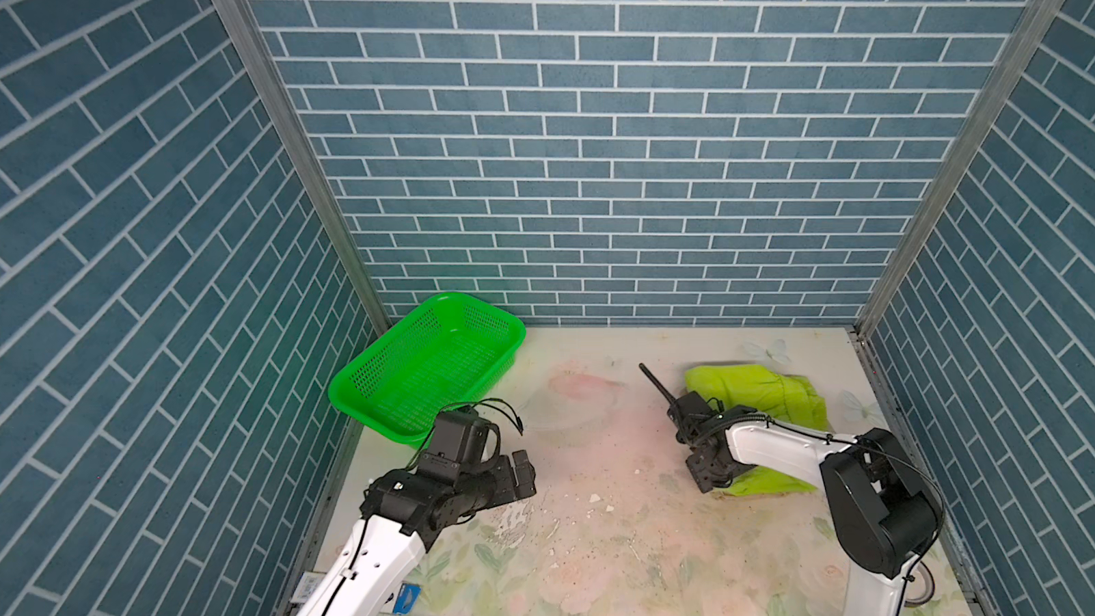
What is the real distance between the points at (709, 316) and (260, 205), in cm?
95.2
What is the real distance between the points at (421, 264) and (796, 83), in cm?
83.8
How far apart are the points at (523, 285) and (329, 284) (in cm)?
41.0
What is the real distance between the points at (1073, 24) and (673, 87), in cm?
57.9
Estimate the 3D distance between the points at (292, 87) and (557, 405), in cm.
74.6
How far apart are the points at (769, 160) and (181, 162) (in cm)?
93.4
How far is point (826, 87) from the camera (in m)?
0.86
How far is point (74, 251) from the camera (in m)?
0.54
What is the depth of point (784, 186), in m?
1.00
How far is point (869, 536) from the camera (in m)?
0.51
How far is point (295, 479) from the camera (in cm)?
92.4
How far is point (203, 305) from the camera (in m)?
0.71
